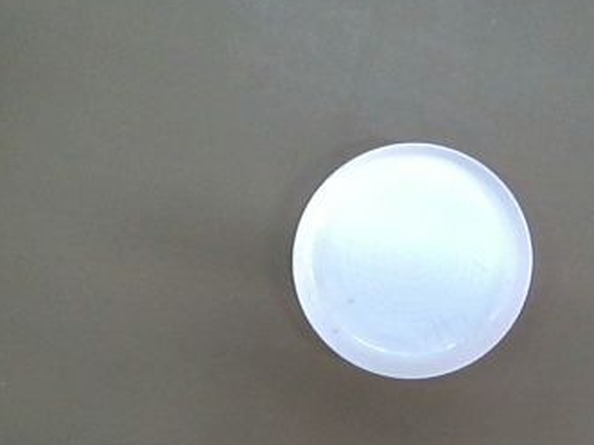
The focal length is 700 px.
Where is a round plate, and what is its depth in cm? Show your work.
Pixel: (411, 243)
Opposite edges: (293, 261), (532, 261)
Span in pixels = 532 - 293 = 239 px
Real span ≈ 18.6 cm
Depth = focal length * real span / span in pixels = 700 * 18.6 / 239 = 54.5 cm
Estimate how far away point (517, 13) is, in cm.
52.5
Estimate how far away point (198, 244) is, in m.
0.556
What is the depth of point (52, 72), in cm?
53.3
